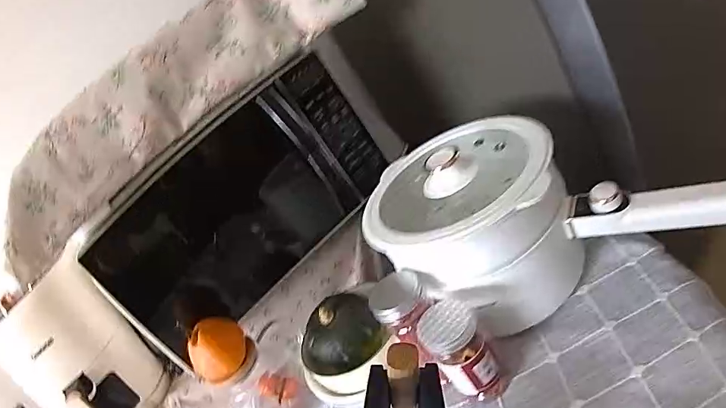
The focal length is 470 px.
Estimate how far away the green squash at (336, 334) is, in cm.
58.6
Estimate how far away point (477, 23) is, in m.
0.610
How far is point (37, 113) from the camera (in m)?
0.672
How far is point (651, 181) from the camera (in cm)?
61.4
